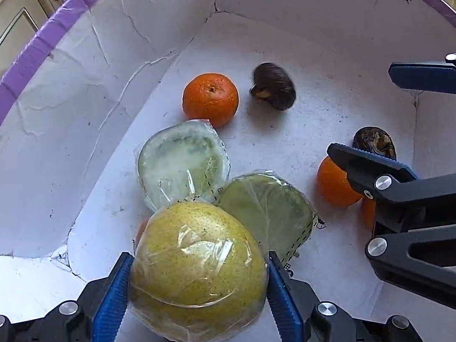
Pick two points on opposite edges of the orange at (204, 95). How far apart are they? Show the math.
Physical size: about 4.0 cm
Edges: (184, 89), (237, 107)
Size in pixels = sqrt((237 - 184)^2 + (107 - 89)^2) = 56 px
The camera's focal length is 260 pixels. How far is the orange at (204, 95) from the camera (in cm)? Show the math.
Distance = focal length * physical size / size in pixels = 260 * 4.0 / 56 = 18.6 cm
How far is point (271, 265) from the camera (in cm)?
10.5
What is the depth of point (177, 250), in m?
0.091
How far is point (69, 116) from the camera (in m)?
0.140
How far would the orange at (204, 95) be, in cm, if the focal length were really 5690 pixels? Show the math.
Distance = focal length * physical size / size in pixels = 5690 * 4.0 / 56 = 406.4 cm
